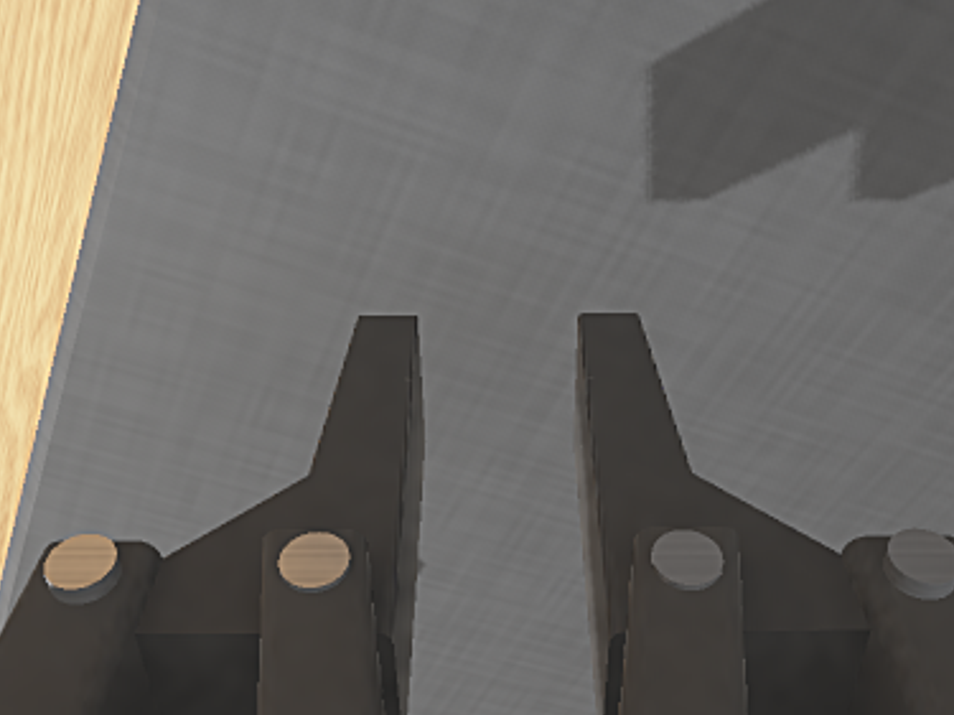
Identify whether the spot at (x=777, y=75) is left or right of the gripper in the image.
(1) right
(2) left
(1) right
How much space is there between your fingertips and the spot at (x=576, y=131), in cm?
2.4 cm
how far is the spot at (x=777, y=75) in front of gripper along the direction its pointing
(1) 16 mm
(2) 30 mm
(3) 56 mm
(1) 16 mm
